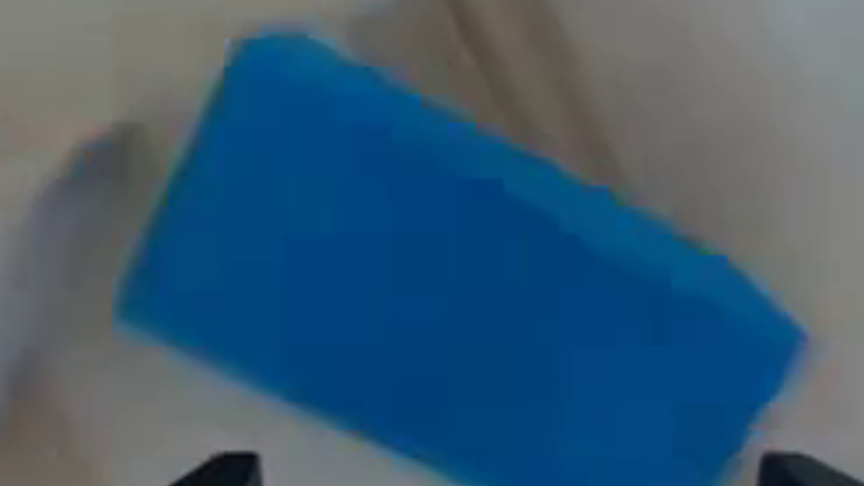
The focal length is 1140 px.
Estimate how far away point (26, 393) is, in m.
0.142
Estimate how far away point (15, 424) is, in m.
0.143
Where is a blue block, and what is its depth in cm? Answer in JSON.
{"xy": [386, 267], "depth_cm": 10.6}
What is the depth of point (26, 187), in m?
0.111
